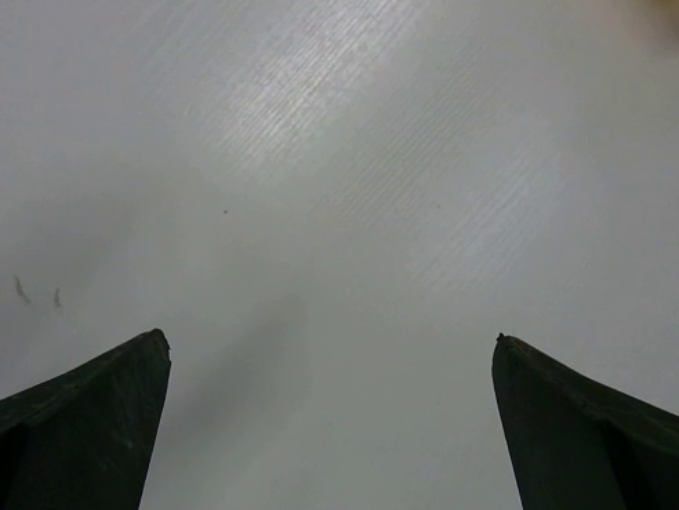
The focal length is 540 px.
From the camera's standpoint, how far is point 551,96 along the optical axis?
32.8cm

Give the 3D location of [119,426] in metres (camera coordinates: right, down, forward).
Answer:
(-0.047, 0.037, 0.115)

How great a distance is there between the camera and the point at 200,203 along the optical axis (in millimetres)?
285

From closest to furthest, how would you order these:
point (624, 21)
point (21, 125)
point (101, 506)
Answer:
point (101, 506), point (21, 125), point (624, 21)

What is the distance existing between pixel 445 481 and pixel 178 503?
0.557ft

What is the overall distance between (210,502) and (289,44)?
0.259 meters

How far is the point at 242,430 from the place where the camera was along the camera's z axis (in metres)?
0.310

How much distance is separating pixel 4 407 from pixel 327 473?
0.867 ft

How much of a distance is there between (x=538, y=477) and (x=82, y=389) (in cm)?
9.3

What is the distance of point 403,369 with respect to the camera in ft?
1.088

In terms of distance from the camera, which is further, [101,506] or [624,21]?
[624,21]

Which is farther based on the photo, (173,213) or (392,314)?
(392,314)

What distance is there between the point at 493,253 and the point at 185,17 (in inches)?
8.52

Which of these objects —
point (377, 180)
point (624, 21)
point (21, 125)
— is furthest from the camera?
point (624, 21)

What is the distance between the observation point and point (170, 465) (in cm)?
30.2

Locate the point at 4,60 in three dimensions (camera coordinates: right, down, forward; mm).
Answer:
(-151, -88, 252)

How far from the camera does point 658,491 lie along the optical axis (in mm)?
67

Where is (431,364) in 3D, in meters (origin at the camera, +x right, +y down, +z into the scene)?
(0.058, 0.069, 0.337)

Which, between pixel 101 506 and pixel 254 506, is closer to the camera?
pixel 101 506

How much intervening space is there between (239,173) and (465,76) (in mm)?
140

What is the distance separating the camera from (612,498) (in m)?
0.079

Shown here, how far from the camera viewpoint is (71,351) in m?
0.281

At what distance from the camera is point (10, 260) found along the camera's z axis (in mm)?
267
